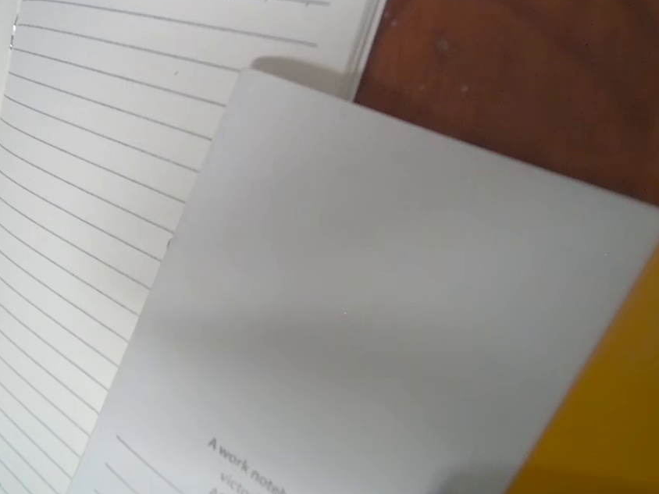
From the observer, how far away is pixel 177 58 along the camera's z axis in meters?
0.132

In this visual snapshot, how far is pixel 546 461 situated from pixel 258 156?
0.073 m

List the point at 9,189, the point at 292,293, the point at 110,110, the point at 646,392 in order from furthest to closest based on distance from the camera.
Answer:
the point at 9,189, the point at 110,110, the point at 292,293, the point at 646,392

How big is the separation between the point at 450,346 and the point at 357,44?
5.8 centimetres

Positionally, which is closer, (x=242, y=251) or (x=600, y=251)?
(x=600, y=251)

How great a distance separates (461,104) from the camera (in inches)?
4.19

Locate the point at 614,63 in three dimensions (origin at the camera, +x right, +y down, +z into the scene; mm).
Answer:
(40, -26, 98)

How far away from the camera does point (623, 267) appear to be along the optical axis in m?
0.096

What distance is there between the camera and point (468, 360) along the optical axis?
104 mm

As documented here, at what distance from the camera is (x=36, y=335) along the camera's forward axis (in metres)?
0.157

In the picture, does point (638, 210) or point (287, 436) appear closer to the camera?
point (638, 210)

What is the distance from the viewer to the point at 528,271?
0.101 metres

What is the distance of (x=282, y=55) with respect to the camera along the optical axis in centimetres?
12.0

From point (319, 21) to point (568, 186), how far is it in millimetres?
55

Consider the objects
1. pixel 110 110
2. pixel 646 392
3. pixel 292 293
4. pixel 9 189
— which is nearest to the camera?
pixel 646 392

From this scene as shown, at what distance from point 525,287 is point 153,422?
0.298 feet

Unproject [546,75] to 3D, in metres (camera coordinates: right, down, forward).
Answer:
(0.032, -0.026, 0.101)

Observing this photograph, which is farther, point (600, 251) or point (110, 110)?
point (110, 110)

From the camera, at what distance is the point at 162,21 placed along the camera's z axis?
0.134 metres

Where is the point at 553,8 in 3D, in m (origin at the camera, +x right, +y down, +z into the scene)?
(0.033, -0.036, 0.101)

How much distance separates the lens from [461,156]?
10.6cm

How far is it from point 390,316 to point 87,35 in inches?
4.53
